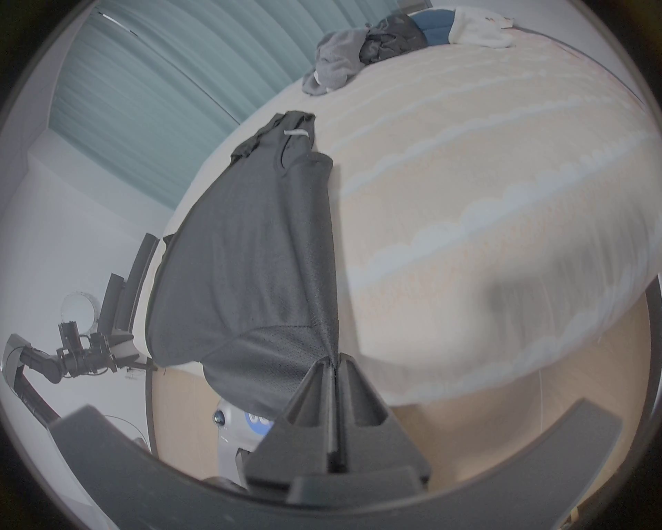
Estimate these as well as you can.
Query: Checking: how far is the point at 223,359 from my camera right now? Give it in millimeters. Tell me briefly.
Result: About 132 mm from the camera.
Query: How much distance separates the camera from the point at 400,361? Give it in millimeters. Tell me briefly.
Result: About 77 mm from the camera.
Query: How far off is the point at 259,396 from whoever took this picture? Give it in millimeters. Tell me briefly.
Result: Maybe 105 mm.
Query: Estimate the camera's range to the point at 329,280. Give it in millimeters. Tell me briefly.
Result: Close to 105 mm.
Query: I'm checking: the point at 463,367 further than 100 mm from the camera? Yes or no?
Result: No.
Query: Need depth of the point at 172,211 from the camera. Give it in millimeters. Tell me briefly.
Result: Around 1907 mm.
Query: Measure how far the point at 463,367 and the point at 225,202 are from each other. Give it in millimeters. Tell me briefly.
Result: Just about 339 mm.
